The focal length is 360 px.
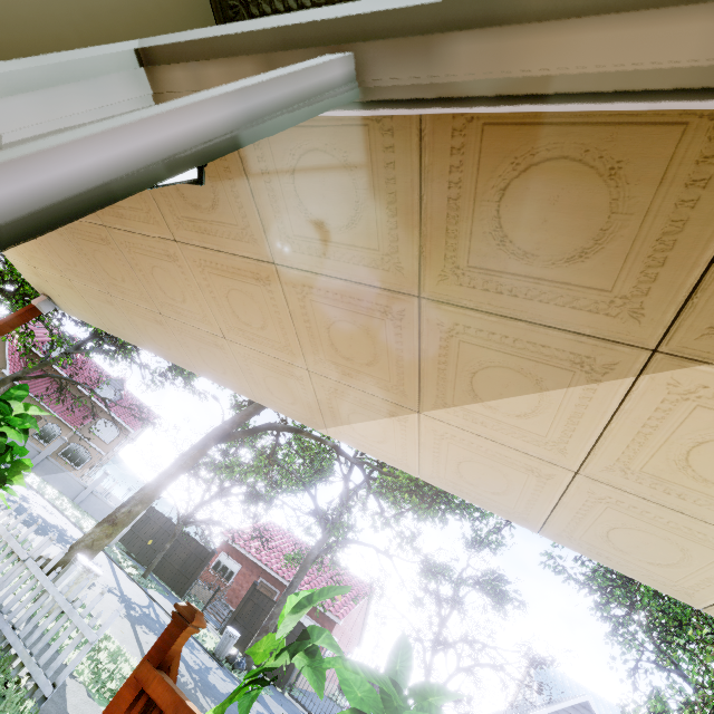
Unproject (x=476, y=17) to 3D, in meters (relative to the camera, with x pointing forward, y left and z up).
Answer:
(0.45, -0.15, 0.43)

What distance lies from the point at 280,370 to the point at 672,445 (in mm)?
2703

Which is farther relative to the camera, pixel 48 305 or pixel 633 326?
pixel 48 305

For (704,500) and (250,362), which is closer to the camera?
(704,500)

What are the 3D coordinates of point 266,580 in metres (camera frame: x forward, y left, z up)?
(23.91, 6.09, -14.98)

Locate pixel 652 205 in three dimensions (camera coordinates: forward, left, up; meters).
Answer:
(1.12, -0.93, 0.48)

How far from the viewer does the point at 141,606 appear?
12.7 metres

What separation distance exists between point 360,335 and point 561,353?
114 centimetres

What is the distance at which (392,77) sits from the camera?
53 cm

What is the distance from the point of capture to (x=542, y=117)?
1.12m

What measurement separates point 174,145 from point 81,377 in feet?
145

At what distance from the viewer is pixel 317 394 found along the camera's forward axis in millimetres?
3186

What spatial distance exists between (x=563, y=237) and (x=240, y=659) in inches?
724

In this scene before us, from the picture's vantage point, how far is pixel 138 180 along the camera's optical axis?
13.1 inches

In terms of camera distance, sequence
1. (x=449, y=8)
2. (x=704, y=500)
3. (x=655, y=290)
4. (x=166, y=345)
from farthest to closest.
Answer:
(x=166, y=345)
(x=704, y=500)
(x=655, y=290)
(x=449, y=8)

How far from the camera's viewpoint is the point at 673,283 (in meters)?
1.23

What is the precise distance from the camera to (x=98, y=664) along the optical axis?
655cm

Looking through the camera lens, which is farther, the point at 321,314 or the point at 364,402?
the point at 364,402

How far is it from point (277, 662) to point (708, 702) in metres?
11.4

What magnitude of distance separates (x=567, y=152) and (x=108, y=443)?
1654 inches

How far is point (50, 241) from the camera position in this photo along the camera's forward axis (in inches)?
163

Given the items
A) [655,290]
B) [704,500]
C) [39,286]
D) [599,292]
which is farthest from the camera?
[39,286]

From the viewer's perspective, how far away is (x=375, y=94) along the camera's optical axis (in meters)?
0.55
